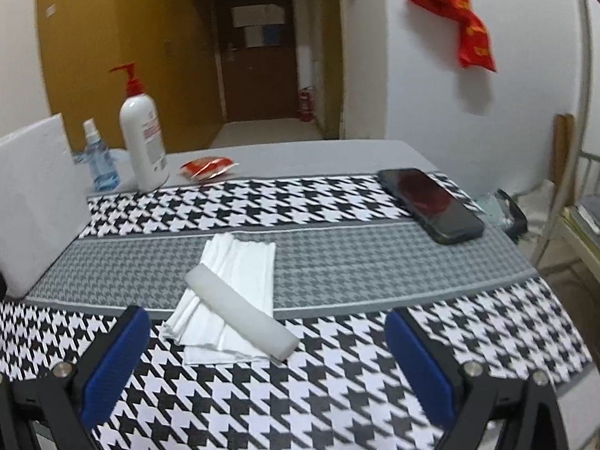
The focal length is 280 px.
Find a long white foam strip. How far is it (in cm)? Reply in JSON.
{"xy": [264, 332], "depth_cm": 18.5}
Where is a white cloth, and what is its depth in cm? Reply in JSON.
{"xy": [243, 266], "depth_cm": 24.6}
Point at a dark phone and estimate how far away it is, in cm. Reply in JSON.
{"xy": [442, 215], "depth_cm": 27.7}
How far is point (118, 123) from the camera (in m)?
1.32
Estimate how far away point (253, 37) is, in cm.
311.6
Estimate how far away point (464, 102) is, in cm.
108.5
